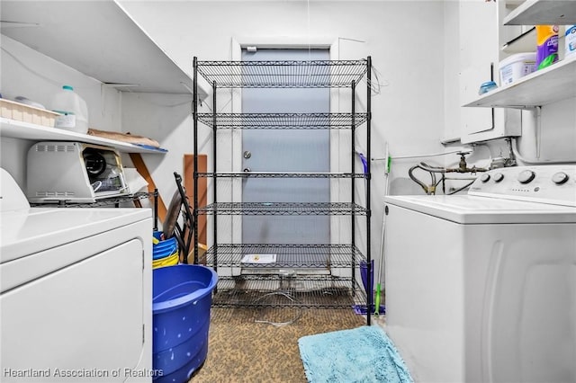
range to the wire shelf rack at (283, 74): 81.2 inches
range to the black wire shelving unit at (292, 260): 78.2 inches
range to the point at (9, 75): 50.5 inches
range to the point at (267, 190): 82.1 inches
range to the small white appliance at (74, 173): 52.9 inches
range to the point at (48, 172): 52.7 inches
